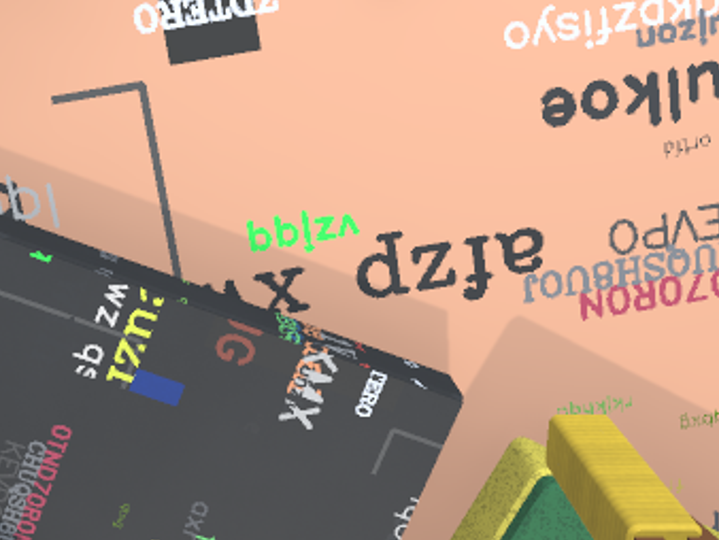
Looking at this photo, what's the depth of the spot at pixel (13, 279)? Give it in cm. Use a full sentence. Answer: The camera sees the spot at pixel (13, 279) at a depth of 21.1 centimetres.
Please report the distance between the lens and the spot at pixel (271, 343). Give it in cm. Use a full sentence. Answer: Seen from the camera, the spot at pixel (271, 343) lies at a depth of 22.5 centimetres.
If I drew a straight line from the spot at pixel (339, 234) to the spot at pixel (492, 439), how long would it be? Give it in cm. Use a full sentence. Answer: The actual distance between the spot at pixel (339, 234) and the spot at pixel (492, 439) is close to 6.8 centimetres.
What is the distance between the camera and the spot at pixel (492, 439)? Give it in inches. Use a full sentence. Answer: The z-distance from the camera to the spot at pixel (492, 439) is 10.1 inches.
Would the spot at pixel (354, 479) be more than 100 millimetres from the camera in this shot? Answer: yes
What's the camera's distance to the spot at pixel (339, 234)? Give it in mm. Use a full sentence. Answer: Looking through the camera, the spot at pixel (339, 234) is about 235 millimetres away.
